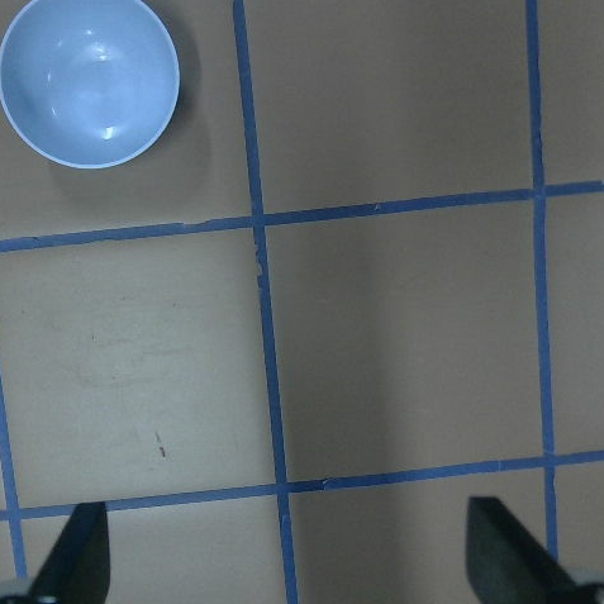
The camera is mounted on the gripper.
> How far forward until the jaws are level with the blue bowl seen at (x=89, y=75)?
about 13.5 inches
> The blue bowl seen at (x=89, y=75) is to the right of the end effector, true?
no
